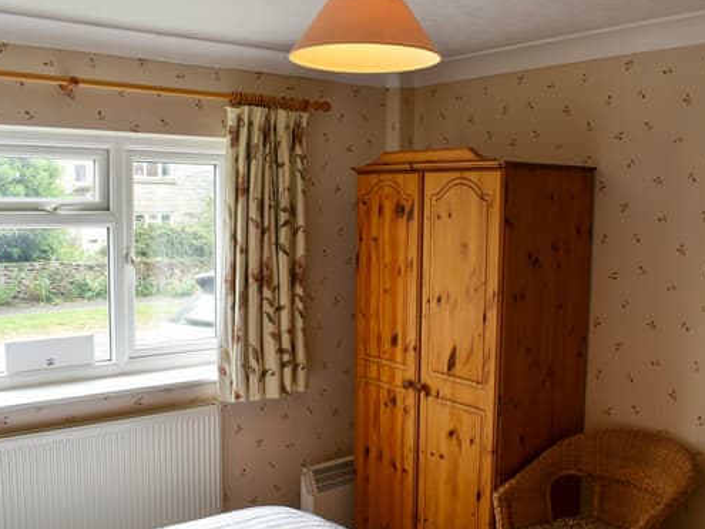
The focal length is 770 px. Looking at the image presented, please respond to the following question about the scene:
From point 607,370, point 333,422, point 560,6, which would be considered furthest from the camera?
point 333,422

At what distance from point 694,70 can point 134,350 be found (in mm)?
2705

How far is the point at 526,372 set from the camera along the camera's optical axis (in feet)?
10.6

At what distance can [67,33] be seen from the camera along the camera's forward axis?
3141 millimetres

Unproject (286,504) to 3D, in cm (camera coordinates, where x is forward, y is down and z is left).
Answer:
(395, 125, 34)

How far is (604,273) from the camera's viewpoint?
11.2ft

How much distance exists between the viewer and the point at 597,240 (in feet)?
11.3

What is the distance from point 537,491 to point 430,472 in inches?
18.8

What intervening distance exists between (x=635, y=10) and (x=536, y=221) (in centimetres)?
87

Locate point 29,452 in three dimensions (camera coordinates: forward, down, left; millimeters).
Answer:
(3093, 781, 1343)

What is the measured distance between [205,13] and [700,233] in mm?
2123

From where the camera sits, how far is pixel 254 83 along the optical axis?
374cm

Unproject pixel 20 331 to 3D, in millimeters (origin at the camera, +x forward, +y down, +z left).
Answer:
(3328, 297, 1476)

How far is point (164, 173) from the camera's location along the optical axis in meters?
3.67

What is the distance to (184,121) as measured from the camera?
139 inches

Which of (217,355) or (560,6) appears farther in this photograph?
(217,355)

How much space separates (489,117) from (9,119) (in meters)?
2.24

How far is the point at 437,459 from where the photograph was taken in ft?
11.2

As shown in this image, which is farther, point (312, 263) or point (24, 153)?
point (312, 263)

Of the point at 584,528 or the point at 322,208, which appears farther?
the point at 322,208

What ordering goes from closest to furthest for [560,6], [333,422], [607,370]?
1. [560,6]
2. [607,370]
3. [333,422]

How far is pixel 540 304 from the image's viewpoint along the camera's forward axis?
10.7ft

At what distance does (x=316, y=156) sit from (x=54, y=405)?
176 cm
